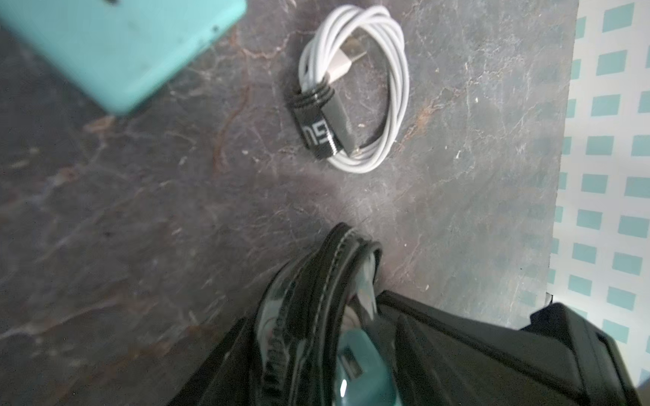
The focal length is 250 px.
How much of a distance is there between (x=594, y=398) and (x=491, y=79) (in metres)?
0.204

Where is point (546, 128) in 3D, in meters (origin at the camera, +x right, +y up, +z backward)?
(0.304, 0.097, -0.343)

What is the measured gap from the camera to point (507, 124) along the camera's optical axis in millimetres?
247

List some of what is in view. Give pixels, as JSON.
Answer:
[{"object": "teal adapter", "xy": [364, 367]}]

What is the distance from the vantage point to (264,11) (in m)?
0.085

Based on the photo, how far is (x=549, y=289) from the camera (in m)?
0.516

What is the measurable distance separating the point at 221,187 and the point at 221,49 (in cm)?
4.2

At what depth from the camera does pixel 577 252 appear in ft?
1.537

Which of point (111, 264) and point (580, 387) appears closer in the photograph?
point (111, 264)

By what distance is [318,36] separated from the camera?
0.281 feet

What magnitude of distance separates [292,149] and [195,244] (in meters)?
0.048

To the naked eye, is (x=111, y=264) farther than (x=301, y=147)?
No

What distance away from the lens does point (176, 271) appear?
0.081 metres

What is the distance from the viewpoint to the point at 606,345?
0.124 m

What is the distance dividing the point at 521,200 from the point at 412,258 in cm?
23.1

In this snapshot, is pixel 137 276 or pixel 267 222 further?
pixel 267 222

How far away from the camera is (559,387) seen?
102 millimetres

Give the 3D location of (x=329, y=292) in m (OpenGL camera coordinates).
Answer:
(0.001, -0.026, -0.080)
